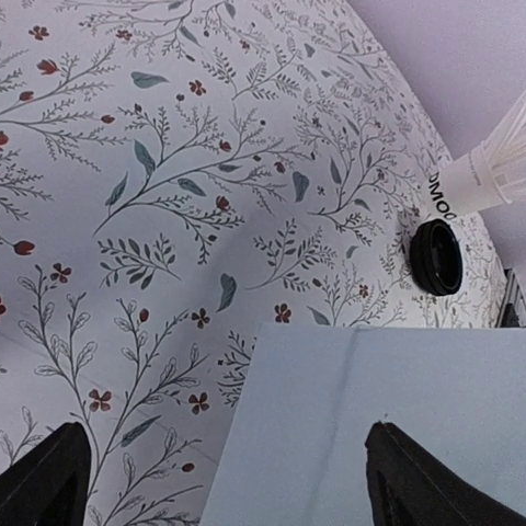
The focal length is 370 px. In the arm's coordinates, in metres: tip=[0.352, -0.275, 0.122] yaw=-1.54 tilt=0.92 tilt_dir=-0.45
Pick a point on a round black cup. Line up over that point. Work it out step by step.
Round black cup: at (435, 254)
Spot straight below the gripper: (114, 411)
Error right in the picture ≈ 0.352 m
Error up in the picture ≈ 0.155 m
Picture right, in the arm's axes = (cos(yaw), sin(yaw)) = (cos(-1.54), sin(-1.54)) = (0.031, -1.000)
Picture up, in the arm's axes = (-sin(yaw), cos(yaw)) = (1.000, 0.031)
Move = error right × picture right + error up × picture up = 0.352 × (0.031, -1.000) + 0.155 × (1.000, 0.031) = (0.166, -0.347) m
Target = tip + move = (0.352, -0.275) + (0.166, -0.347) = (0.518, -0.622) m
Distance to move = √(0.166² + (-0.347)²) = 0.385 m
Already lined up (within 0.02 m)? 0.385 ≥ 0.02, so no
